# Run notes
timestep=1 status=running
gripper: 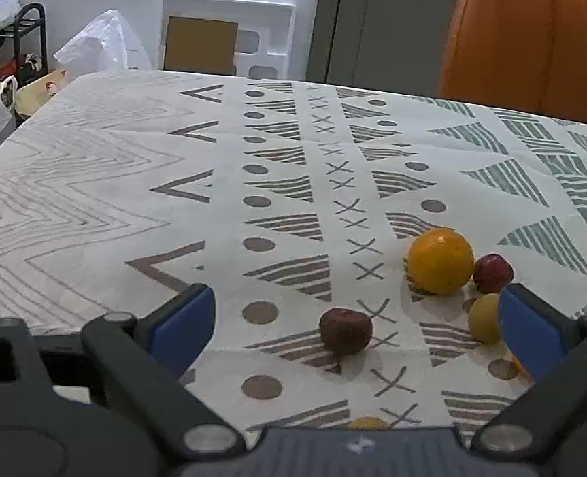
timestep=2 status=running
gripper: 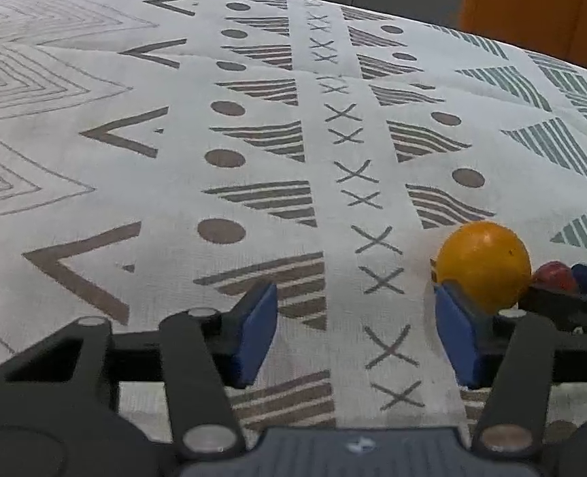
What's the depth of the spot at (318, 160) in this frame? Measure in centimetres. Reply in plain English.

It's about 24.9 cm away.

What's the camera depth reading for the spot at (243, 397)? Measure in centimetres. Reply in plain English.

Maybe 16.3 cm.

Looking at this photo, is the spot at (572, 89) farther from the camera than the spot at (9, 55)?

Yes

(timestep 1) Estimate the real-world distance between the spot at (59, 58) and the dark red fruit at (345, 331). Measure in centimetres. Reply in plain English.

The distance is about 158.2 cm.

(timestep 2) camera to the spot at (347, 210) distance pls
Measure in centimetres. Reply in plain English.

22.5 cm from the camera.

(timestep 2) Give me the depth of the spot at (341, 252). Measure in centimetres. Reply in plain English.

The depth is 20.5 cm.

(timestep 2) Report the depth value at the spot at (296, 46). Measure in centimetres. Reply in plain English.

Around 33.3 cm.

